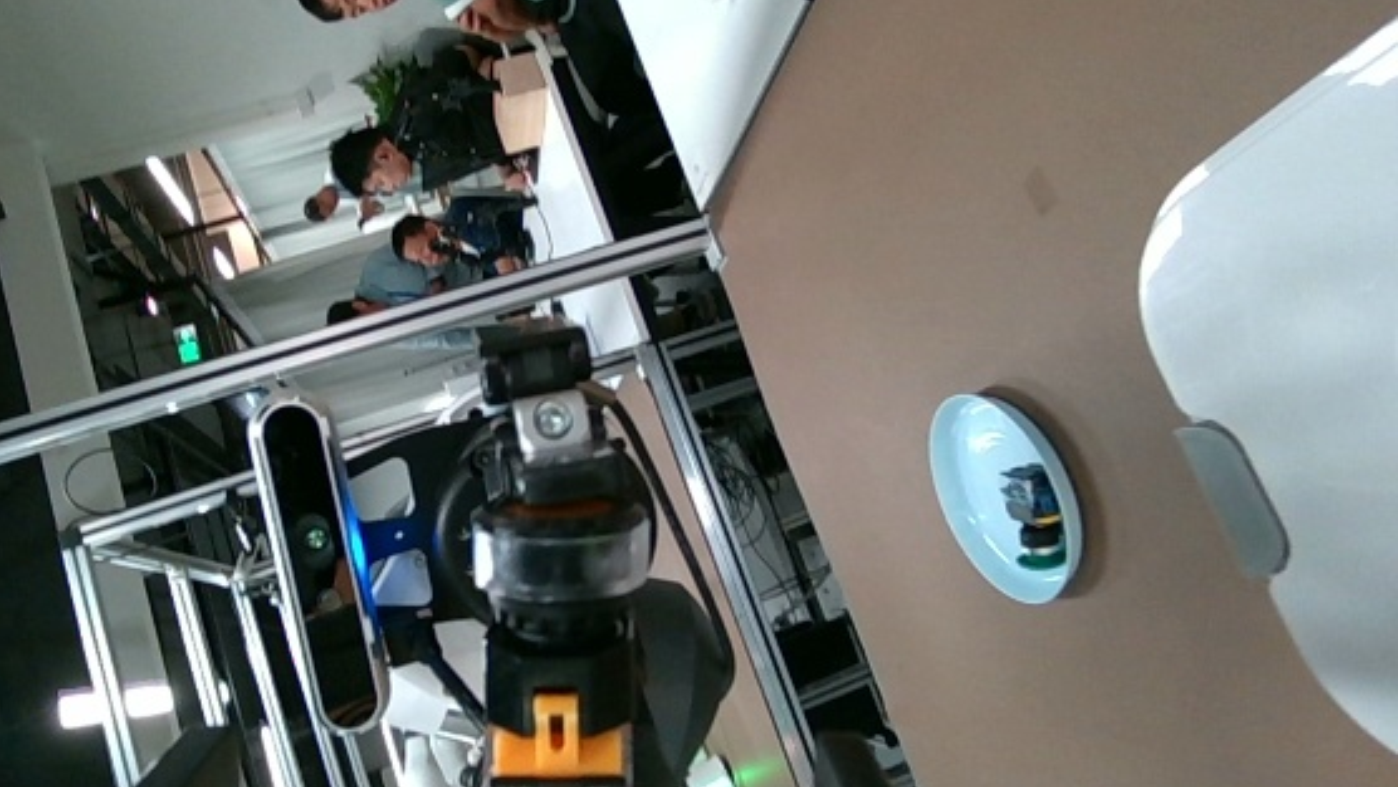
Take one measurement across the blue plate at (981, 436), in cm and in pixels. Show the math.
Real size ≈ 18.8 cm
Opposite edges: (956, 395), (1057, 597)
Size in the image = √((1057 − 956)² + (597 − 395)²) = 226 px
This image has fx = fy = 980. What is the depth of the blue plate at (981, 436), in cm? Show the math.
Distance = focal length × real size / size in the image = 980 × 18.8 / 226 = 81.5 cm
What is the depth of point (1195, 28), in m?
0.52
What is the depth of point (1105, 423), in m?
0.69
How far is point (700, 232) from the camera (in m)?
1.39
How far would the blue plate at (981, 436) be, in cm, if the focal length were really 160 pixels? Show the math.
Distance = focal length × real size / size in the image = 160 × 18.8 / 226 = 13.3 cm
